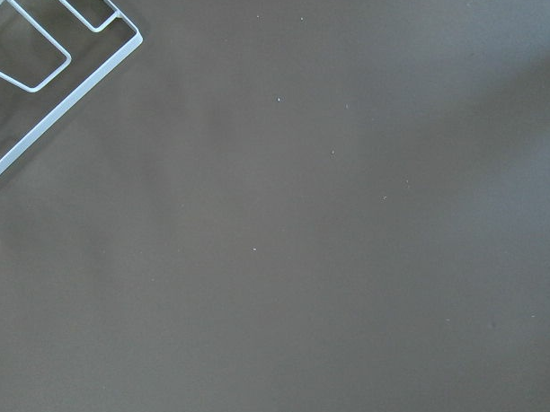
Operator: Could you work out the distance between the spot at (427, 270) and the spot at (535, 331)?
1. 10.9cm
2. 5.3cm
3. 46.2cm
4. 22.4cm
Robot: 1
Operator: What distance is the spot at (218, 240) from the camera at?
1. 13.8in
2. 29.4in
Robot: 1
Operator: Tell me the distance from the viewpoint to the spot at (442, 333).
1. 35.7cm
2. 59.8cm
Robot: 1
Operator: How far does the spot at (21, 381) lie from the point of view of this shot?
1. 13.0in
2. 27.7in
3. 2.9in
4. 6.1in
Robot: 1
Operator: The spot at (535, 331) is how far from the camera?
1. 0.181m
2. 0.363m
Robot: 2
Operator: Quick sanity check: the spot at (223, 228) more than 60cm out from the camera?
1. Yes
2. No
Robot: 2
